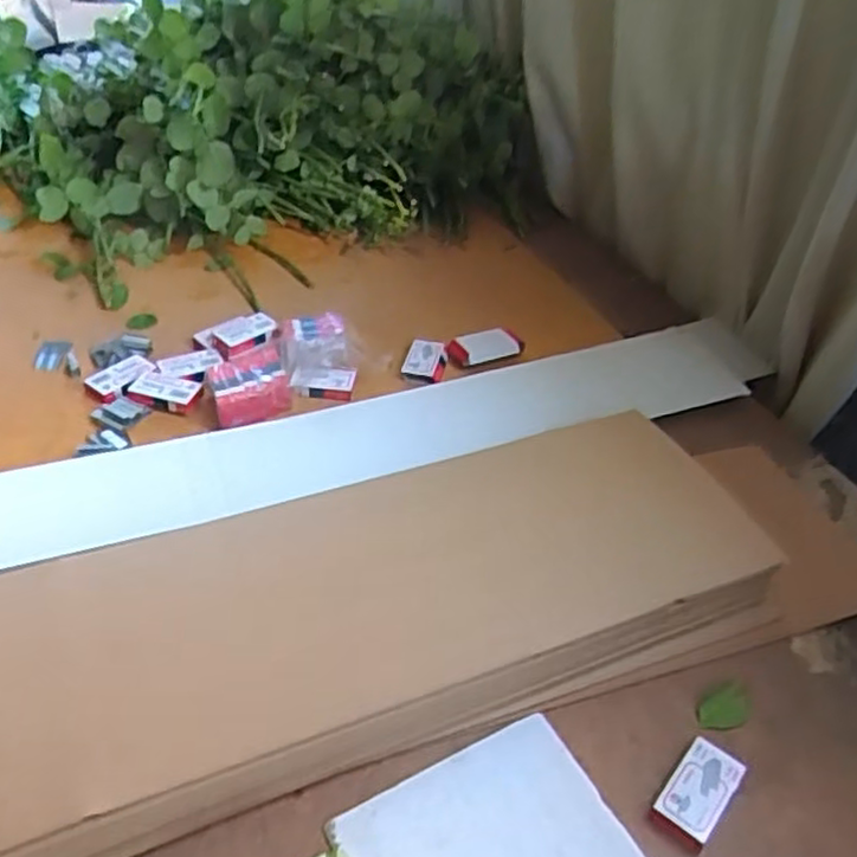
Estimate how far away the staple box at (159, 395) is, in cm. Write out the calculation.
Endpoints: (129, 384), (195, 401)
True span ≈ 7.2 cm
Apparent span = sqrt((195 - 129)^2 + (401 - 384)^2) = 68 px
Focal length ≈ 810 px
Distance = focal length * true span / apparent span = 810 * 7.2 / 68 = 85.8 cm
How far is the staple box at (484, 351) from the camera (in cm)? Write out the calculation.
Endpoints: (448, 356), (520, 340)
True span ≈ 8.7 cm
Apparent span = sqrt((520 - 448)^2 + (356 - 340)^2) = 74 px
Distance = focal length * true span / apparent span = 810 * 8.7 / 74 = 95.2 cm
